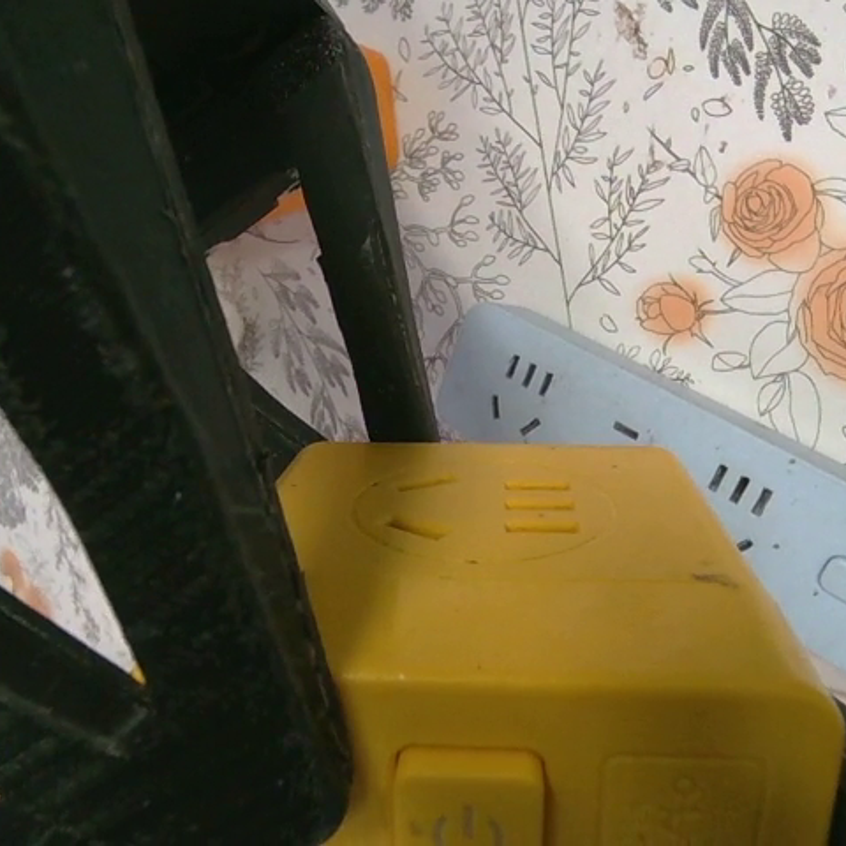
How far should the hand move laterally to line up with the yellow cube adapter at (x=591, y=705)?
10 mm right.
